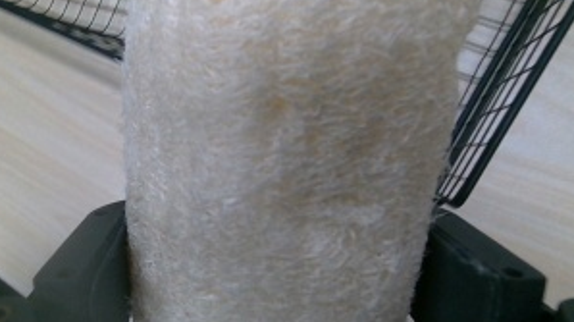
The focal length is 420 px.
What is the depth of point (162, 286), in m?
0.078
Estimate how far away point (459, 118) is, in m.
0.201
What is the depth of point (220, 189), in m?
0.065
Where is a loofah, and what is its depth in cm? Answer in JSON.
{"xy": [284, 182], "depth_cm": 6.3}
